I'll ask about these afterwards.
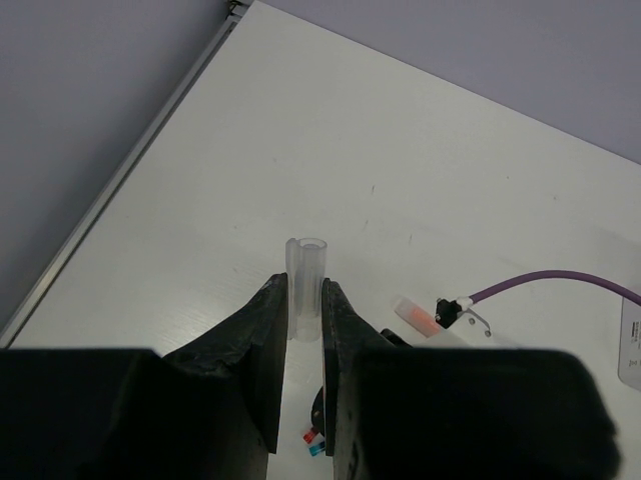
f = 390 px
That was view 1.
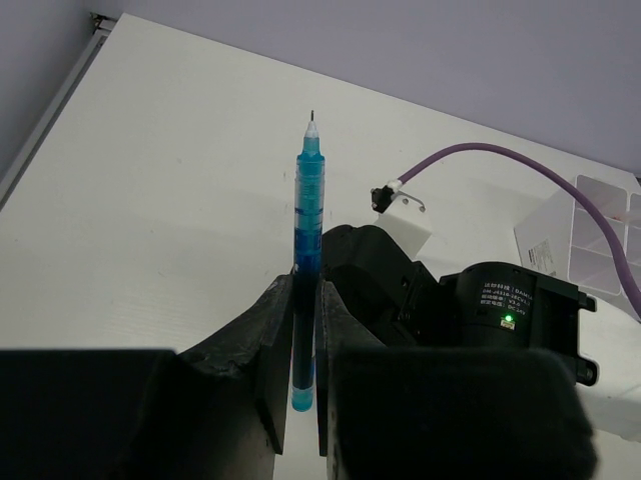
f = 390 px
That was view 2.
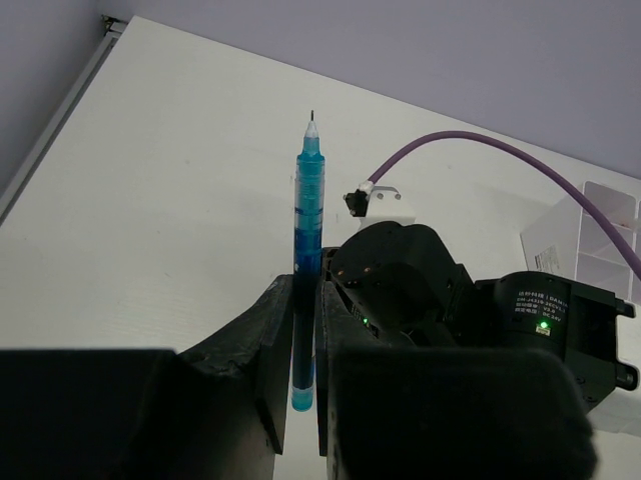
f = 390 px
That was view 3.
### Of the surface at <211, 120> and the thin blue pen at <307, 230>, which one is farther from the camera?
The surface at <211, 120>.

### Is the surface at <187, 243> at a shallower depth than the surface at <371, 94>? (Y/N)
Y.

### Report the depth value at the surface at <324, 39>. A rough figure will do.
652 mm.

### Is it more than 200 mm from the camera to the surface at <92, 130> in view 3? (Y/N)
Y.

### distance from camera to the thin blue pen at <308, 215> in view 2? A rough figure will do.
121 mm.

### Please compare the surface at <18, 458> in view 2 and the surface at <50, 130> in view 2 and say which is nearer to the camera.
The surface at <18, 458> in view 2.

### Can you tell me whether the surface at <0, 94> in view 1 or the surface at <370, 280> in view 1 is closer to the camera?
The surface at <0, 94> in view 1.

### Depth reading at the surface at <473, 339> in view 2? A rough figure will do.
219 mm.

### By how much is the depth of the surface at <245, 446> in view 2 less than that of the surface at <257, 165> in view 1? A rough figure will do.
472 mm.

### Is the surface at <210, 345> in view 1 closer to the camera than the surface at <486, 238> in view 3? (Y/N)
Y.

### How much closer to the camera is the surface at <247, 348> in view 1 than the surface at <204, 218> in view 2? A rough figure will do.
402 mm.

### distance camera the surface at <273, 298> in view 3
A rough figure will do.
118 mm.

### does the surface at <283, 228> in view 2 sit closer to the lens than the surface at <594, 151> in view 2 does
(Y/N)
Y.

